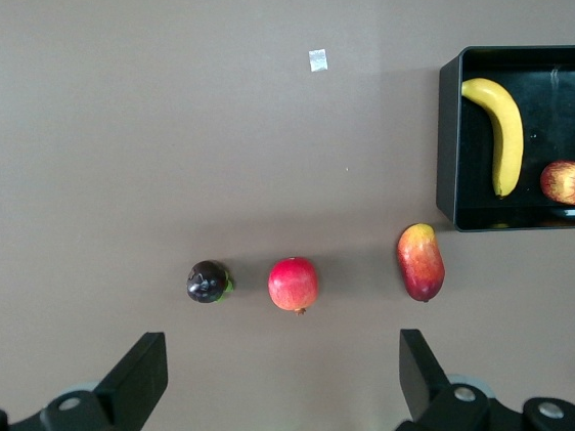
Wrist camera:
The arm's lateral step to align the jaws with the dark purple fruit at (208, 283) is 14 centimeters left.
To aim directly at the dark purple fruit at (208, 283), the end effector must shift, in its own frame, down.
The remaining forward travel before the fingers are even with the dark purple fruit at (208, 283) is 41 centimeters.
